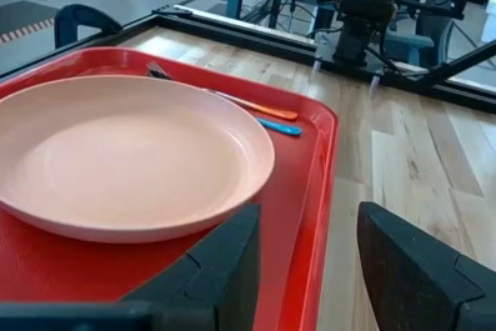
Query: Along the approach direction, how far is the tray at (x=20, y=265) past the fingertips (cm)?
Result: around 12.6 cm
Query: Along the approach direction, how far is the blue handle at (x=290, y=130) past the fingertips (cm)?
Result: around 38.1 cm
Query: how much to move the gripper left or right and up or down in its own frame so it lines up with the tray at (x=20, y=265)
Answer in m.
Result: 0.180 m left / 0.105 m down
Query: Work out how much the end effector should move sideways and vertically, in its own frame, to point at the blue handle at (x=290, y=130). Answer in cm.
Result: 0.4 cm right / 9.0 cm down
